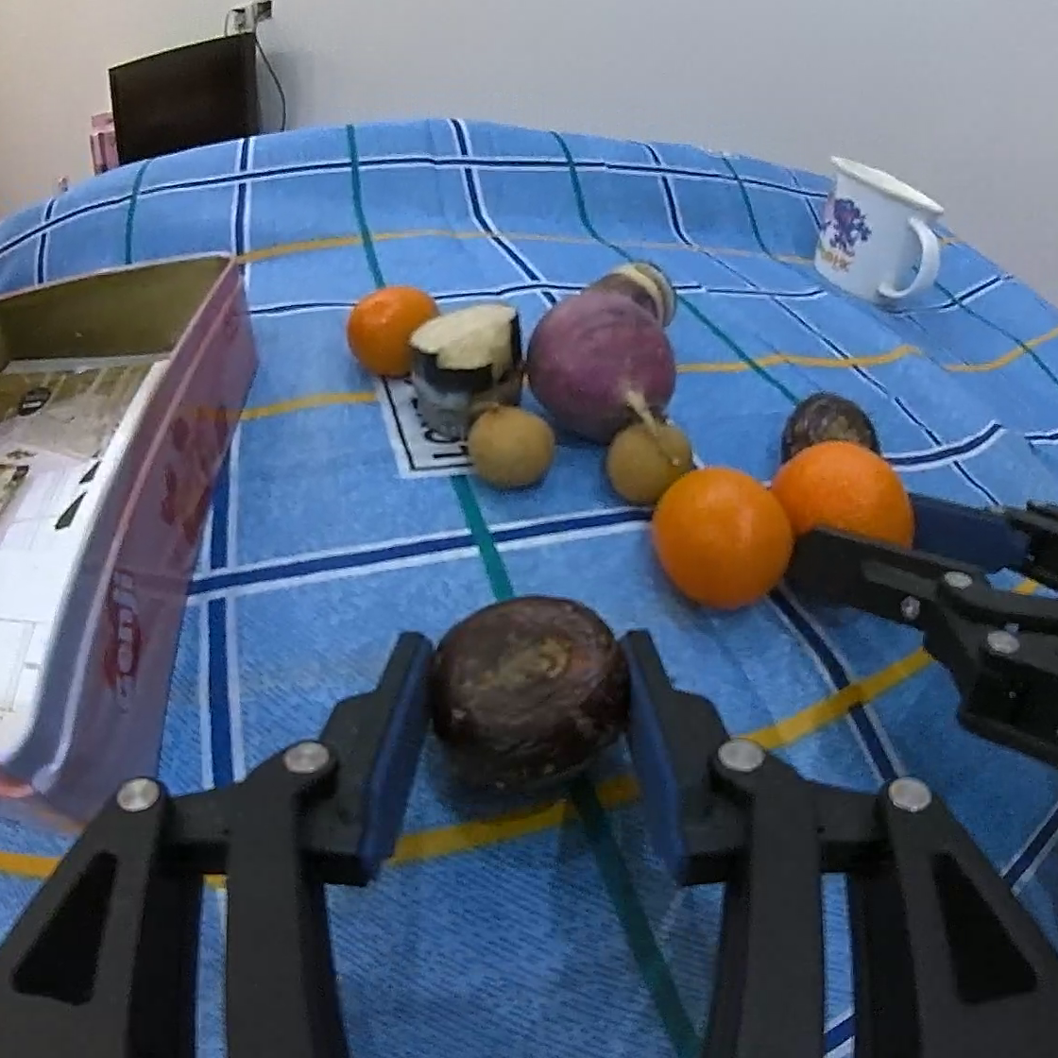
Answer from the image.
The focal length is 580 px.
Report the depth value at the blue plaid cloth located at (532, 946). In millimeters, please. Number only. 89
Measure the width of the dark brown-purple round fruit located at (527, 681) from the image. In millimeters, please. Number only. 37
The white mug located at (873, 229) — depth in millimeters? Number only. 332
